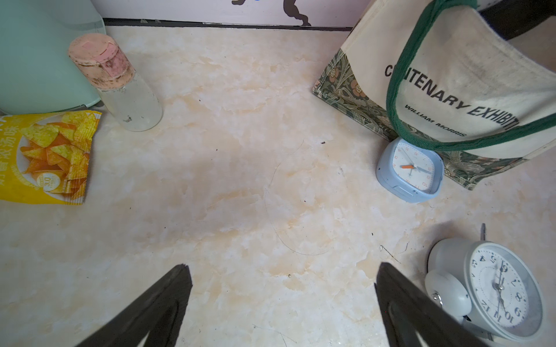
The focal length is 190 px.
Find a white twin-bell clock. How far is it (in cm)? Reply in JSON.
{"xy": [499, 285], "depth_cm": 24.8}
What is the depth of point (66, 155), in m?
0.248
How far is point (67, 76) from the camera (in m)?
0.251
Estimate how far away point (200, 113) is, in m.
0.330
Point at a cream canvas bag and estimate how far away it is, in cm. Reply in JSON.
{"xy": [451, 60], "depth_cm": 18.8}
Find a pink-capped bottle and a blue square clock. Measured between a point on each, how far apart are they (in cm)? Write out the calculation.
Pink-capped bottle: at (120, 81), depth ≈ 23.3 cm
Blue square clock: at (410, 169), depth ≈ 32.0 cm
Difference in the image plane ≈ 41.9 cm
Depth difference = 32.0 − 23.3 = 8.7 cm
Total distance = √(difference in the image plane² + depth difference²) = √(41.9² + 8.7²) = 42.8 cm
